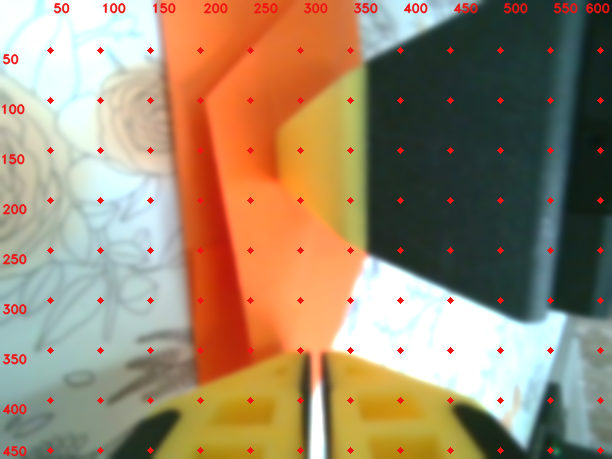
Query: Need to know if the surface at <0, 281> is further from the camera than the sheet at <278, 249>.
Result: no
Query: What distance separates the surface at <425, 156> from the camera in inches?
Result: 2.6 inches
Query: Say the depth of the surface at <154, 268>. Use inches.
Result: 3.6 inches
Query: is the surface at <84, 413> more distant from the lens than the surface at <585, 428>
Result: no
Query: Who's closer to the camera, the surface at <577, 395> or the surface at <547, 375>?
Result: the surface at <547, 375>
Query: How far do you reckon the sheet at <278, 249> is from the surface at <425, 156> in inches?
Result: 2.4 inches
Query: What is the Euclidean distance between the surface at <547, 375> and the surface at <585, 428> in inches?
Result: 10.1 inches
